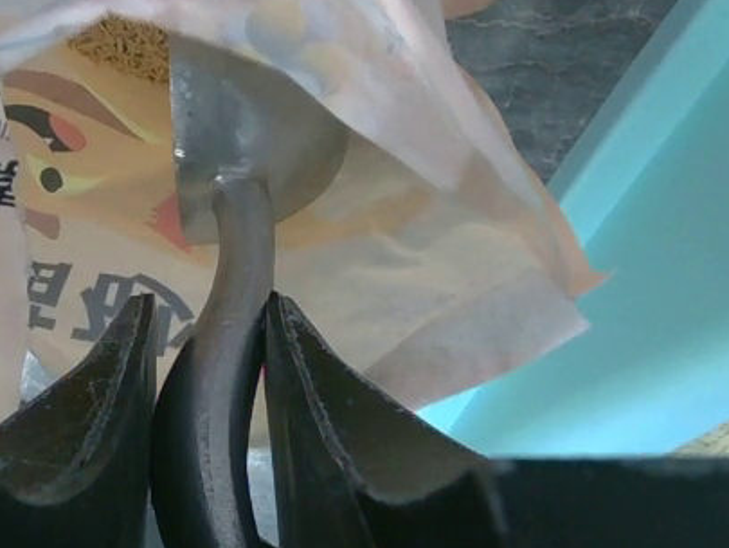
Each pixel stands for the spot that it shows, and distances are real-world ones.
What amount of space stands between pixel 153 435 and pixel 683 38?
0.16 metres

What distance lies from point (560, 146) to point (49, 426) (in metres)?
0.26

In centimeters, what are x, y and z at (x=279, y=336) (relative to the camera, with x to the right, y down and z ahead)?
(-1.4, 1.0, 12.2)

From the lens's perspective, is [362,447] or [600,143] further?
[600,143]

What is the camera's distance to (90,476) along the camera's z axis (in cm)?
6.9

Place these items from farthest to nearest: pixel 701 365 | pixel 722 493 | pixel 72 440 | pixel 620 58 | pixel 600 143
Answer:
pixel 620 58
pixel 600 143
pixel 701 365
pixel 72 440
pixel 722 493

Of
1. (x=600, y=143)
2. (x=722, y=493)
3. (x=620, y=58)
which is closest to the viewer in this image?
(x=722, y=493)

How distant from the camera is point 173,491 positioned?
0.11 m

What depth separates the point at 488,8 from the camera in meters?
0.29

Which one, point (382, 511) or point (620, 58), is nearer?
point (382, 511)

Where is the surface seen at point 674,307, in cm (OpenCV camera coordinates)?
(6.7, 0.7, 18.8)

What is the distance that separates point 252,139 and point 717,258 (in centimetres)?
10.3

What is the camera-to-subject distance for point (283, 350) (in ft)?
0.38

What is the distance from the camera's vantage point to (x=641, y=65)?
0.21 metres

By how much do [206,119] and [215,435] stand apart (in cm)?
7.5

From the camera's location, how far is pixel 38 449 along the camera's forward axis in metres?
0.08

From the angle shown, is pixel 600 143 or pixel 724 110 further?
pixel 600 143

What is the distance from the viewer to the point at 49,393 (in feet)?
0.30

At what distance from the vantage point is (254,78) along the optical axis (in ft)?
0.53

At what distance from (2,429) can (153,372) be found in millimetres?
39

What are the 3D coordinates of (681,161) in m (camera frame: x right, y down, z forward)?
(0.075, -0.028, 0.201)

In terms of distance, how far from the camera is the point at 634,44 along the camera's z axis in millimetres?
289

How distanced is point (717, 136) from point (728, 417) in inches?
2.49
